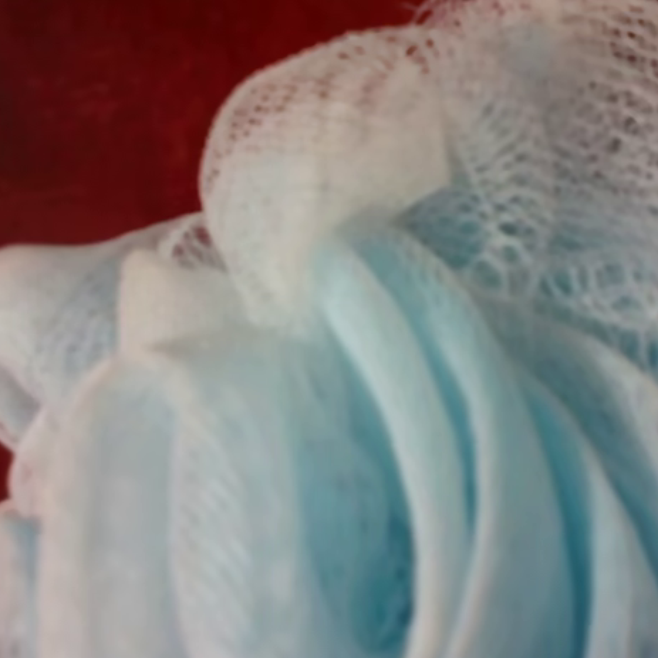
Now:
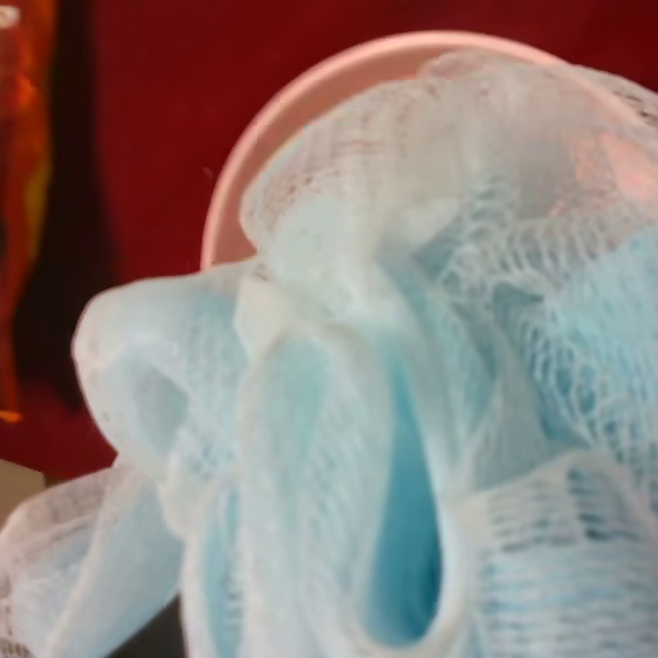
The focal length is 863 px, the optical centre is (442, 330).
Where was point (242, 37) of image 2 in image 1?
out of view
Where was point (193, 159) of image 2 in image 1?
out of view
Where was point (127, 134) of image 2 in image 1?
out of view
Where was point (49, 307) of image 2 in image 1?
out of view
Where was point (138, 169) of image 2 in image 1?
out of view
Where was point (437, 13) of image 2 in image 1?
out of view
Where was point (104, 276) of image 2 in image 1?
out of view
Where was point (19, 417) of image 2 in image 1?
out of view
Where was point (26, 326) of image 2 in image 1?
out of view
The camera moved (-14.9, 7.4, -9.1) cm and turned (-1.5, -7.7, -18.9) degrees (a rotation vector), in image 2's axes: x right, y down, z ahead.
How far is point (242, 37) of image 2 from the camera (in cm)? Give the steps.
Same point in image 1: out of view, so can't triangulate
Estimated depth ≈ 30.4 cm
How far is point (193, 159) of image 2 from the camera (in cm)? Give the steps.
Same point in image 1: out of view, so can't triangulate
Estimated depth ≈ 32.4 cm
